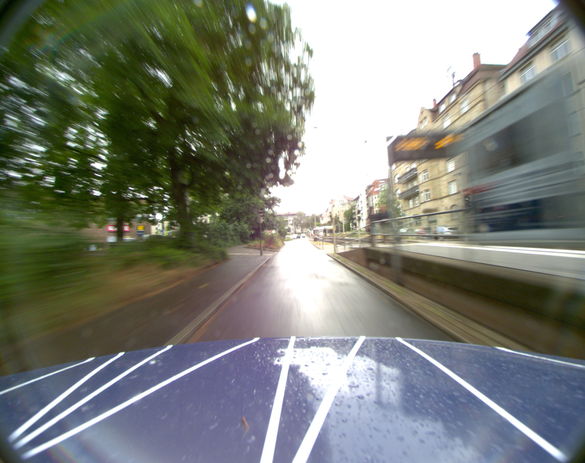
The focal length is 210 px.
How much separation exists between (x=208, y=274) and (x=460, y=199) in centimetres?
861

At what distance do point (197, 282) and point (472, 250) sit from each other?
7.40m

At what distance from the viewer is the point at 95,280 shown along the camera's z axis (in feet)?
15.2

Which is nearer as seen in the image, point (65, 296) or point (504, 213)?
point (504, 213)

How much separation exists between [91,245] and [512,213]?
756 cm

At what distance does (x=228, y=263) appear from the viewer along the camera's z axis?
11.1m

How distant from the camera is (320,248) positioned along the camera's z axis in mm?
18785

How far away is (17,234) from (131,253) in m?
4.04

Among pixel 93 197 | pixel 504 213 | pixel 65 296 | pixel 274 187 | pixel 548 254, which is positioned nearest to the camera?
pixel 548 254

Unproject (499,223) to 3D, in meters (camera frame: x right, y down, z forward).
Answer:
(2.68, -0.13, 2.67)

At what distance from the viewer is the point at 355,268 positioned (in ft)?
26.8

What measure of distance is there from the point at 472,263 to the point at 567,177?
6.50 feet

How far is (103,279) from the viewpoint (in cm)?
479

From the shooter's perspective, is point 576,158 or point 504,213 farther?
point 504,213

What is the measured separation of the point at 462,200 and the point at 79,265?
820 cm

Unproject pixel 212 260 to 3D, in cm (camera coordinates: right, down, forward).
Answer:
(-394, 129, 1003)

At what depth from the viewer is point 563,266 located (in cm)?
297

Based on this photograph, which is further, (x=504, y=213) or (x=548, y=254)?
(x=504, y=213)

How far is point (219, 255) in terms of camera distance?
1092 centimetres

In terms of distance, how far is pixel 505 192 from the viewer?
2568mm

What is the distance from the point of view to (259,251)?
61.1ft

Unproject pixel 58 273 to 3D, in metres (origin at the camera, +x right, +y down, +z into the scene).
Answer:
(-4.55, 0.77, 3.98)

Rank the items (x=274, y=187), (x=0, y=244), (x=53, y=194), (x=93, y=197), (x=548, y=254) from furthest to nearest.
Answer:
1. (x=93, y=197)
2. (x=53, y=194)
3. (x=274, y=187)
4. (x=0, y=244)
5. (x=548, y=254)
